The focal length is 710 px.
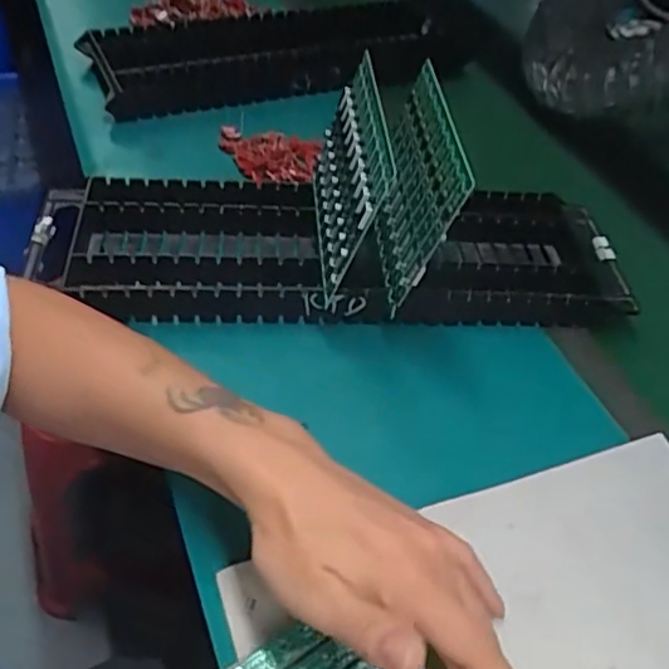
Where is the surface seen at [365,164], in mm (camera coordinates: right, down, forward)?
(21, -114, 472)

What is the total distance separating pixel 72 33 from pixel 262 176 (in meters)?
0.32

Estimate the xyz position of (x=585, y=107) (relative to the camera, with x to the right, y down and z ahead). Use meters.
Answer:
(0.261, -0.236, 0.736)

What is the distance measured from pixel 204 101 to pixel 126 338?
38.7 centimetres

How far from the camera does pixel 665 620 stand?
401mm

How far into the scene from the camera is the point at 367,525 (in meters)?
0.33

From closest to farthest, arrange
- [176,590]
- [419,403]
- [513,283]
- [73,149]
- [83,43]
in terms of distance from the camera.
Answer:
[419,403] → [513,283] → [73,149] → [83,43] → [176,590]

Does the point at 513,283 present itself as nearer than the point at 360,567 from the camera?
No

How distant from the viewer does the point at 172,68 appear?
724 millimetres

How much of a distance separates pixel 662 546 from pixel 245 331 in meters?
0.31

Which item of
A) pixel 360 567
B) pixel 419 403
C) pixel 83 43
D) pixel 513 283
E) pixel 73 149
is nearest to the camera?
pixel 360 567

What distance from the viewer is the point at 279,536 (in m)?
0.33

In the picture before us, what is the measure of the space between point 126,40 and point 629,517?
63.9cm

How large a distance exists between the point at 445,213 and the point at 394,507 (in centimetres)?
19.2

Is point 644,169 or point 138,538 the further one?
point 138,538

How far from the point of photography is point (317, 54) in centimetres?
73.2

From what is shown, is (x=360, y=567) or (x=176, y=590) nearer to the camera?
(x=360, y=567)

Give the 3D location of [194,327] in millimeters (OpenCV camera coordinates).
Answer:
(-102, -5, 515)

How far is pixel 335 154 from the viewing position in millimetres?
533

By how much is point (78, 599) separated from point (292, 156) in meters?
0.78

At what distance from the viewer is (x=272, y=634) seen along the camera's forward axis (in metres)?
0.37

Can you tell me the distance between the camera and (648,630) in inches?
15.57

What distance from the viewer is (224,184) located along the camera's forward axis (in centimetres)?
57.5
